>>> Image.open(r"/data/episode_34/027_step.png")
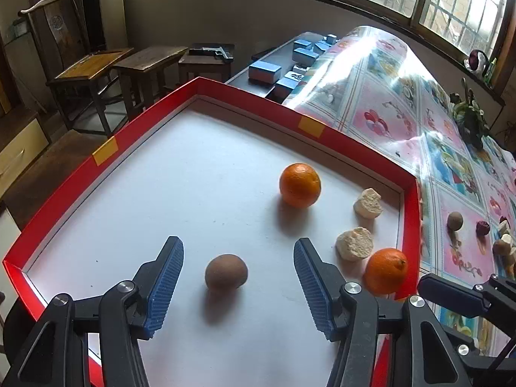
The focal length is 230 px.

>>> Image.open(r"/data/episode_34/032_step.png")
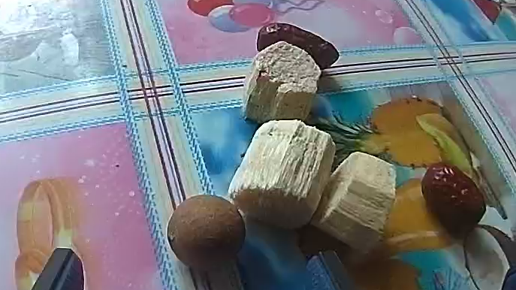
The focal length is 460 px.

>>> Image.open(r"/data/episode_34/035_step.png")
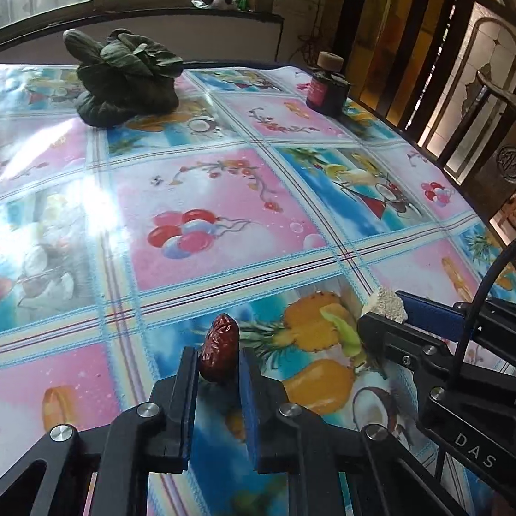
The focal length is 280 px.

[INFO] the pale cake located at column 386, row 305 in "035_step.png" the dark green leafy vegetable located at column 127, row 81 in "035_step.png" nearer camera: The pale cake
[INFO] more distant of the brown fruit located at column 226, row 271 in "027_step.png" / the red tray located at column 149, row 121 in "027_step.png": The red tray
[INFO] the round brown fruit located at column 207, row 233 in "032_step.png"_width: 2.2 centimetres
